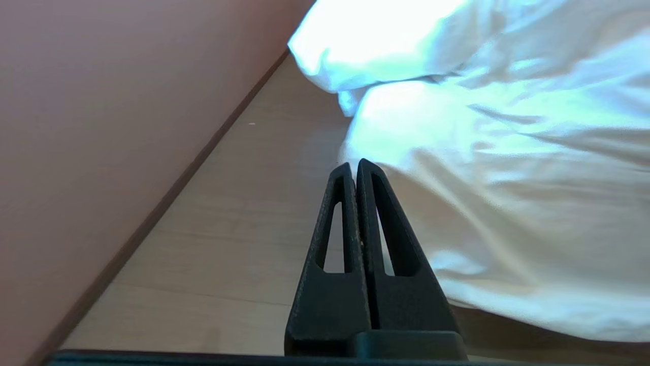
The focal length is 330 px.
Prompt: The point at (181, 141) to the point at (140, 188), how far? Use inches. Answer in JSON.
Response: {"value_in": 10.6}

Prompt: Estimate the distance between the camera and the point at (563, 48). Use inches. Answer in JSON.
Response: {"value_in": 15.2}

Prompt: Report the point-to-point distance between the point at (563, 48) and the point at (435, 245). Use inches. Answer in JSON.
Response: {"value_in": 11.6}

